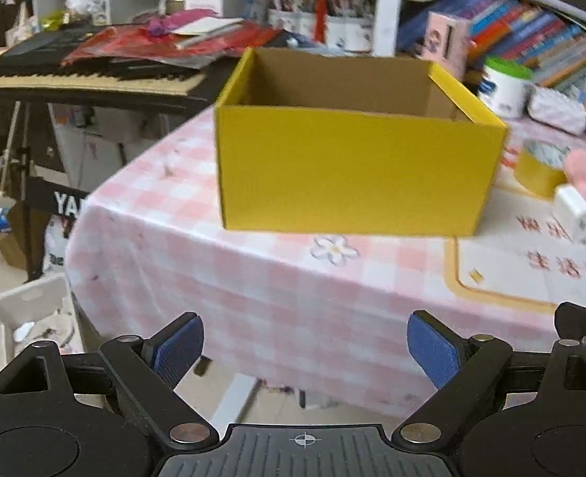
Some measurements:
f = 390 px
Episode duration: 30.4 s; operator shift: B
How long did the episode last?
The episode lasted 30.4 seconds.
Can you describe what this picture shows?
A black gripper with blue pads is open in front of a cloth-covered table with an open yellow box on it, with a musical keyboard to the left and assorted items in the background.
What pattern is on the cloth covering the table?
Pink and white checks with flowers
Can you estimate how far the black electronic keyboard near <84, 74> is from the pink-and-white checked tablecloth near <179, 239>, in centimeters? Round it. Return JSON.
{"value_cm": 61}
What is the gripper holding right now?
Nothing
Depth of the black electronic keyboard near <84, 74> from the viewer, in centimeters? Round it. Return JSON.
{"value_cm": 71}
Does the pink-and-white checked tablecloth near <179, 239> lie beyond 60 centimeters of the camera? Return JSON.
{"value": false}
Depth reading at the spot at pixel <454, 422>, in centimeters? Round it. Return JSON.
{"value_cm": 6}
